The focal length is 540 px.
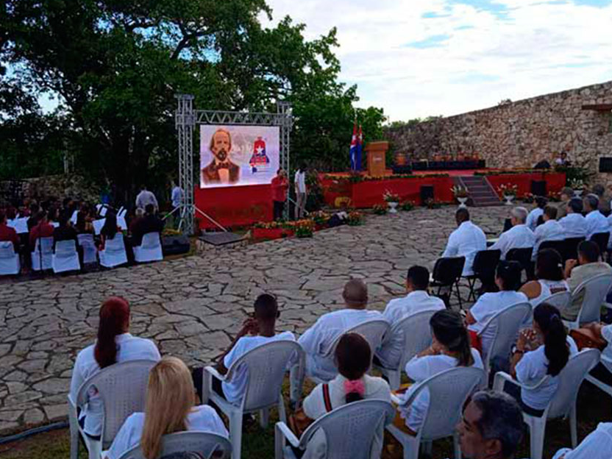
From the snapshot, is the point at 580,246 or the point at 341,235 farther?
the point at 341,235

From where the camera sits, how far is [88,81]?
55.2 feet

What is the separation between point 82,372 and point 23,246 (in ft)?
26.6

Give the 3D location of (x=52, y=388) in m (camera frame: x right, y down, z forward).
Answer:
(-2.34, 1.47, 4.99)

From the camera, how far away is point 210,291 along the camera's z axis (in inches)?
323

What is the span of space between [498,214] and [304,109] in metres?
8.26

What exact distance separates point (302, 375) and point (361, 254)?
6.95m

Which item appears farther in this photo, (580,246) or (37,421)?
(580,246)

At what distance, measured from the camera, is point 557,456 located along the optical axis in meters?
2.67

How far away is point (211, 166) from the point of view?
14748mm

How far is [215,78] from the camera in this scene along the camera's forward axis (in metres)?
17.2

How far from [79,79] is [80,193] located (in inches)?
340

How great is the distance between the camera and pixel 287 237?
12.9 metres

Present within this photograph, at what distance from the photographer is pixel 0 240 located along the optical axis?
947cm

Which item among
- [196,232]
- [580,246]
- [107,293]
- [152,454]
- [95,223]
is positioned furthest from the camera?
[196,232]

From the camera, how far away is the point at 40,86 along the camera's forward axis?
18.6 meters

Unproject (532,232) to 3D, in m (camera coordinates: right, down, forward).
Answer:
(3.15, 0.05, 7.62)

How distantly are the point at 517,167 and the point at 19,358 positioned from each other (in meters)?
22.9

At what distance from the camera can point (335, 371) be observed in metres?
4.01

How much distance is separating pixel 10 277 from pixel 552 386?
935cm

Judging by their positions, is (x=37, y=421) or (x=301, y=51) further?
(x=301, y=51)

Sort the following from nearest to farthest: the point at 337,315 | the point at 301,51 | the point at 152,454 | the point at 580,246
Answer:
the point at 152,454 < the point at 337,315 < the point at 580,246 < the point at 301,51

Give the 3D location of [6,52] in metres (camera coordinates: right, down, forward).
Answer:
(-9.83, -5.82, 17.67)
